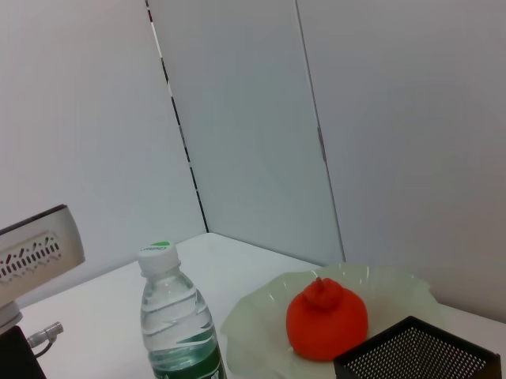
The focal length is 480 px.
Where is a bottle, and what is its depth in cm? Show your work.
Position in the image: (176, 320)
Endpoints: (140, 323), (206, 307)
Size in the image = √((206 - 140)² + (323 - 307)²) = 68 px
Actual size ≈ 5.6 cm
Depth = focal length · actual size / size in the image = 480 · 5.6 / 68 = 39.5 cm
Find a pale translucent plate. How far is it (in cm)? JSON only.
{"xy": [261, 353], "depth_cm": 50.0}
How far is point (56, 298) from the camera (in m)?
0.840
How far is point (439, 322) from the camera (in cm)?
44.1
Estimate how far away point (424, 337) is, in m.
0.335
